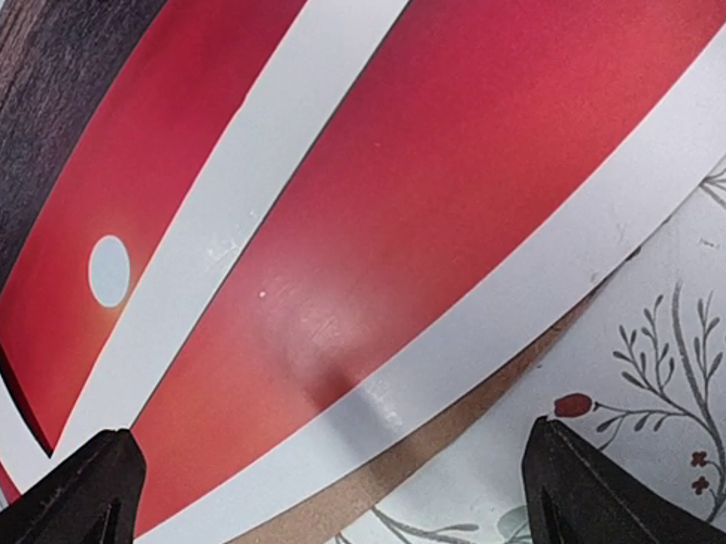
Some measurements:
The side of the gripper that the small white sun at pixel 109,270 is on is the left.
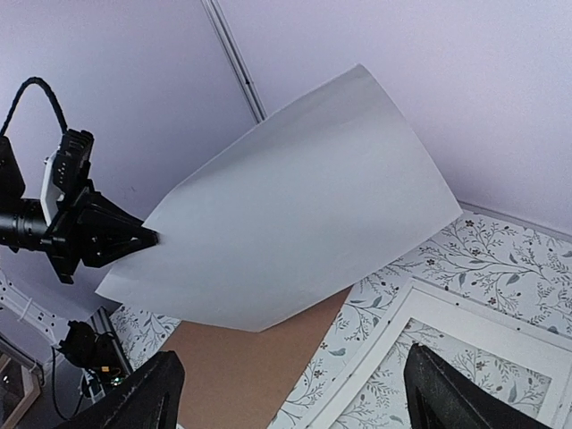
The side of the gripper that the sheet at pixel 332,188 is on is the right.
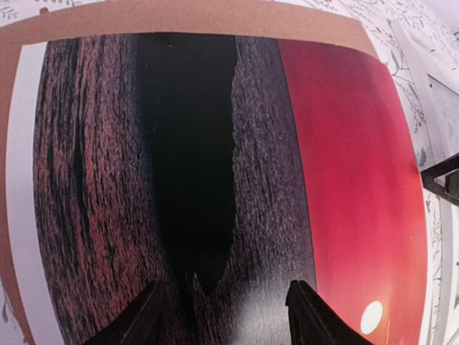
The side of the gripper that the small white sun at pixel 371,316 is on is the right.
